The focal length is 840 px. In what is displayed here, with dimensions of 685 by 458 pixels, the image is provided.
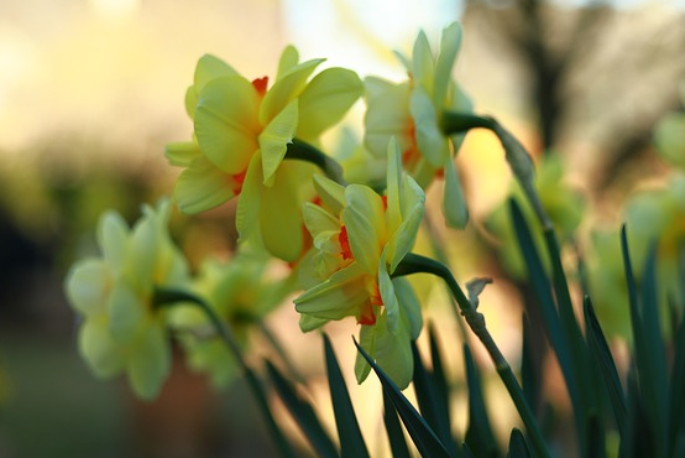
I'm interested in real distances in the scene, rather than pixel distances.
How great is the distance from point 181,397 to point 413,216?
9.59 feet

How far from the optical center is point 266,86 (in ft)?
1.32

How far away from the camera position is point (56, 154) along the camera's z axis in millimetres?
5583

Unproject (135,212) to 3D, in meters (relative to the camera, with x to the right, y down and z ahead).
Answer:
(-1.10, -0.09, 4.51)

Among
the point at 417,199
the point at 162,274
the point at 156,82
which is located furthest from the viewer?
the point at 156,82

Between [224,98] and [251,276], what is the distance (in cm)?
23

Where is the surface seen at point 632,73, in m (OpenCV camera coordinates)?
(1.18, -0.63, 3.43)

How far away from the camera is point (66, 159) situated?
18.3 feet

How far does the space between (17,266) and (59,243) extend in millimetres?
347

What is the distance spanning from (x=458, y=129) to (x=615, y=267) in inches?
10.9

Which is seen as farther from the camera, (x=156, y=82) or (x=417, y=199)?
(x=156, y=82)

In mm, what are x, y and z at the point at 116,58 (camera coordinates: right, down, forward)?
(-1427, -1075, 5359)

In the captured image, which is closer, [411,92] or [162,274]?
[411,92]

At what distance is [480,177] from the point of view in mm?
4143

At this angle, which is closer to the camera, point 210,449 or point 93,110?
point 210,449

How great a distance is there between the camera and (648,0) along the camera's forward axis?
301 cm

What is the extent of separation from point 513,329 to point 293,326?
3.40ft

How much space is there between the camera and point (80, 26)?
563 centimetres

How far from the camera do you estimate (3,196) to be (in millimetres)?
5692

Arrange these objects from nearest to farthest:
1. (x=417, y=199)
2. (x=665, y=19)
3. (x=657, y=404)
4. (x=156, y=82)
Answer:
1. (x=417, y=199)
2. (x=657, y=404)
3. (x=665, y=19)
4. (x=156, y=82)

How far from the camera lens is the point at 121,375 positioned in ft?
10.8

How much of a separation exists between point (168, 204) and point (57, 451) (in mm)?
2944

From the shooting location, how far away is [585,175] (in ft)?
12.5
